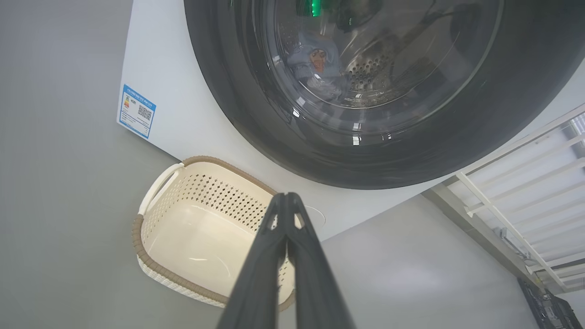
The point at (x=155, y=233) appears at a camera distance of 41 centimeters.
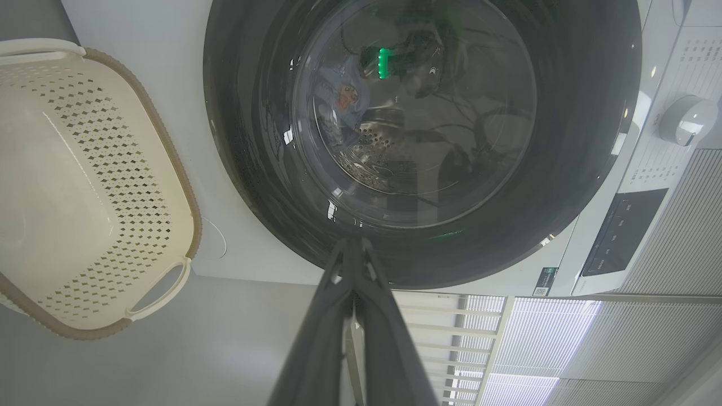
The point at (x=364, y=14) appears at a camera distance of 31 centimeters.
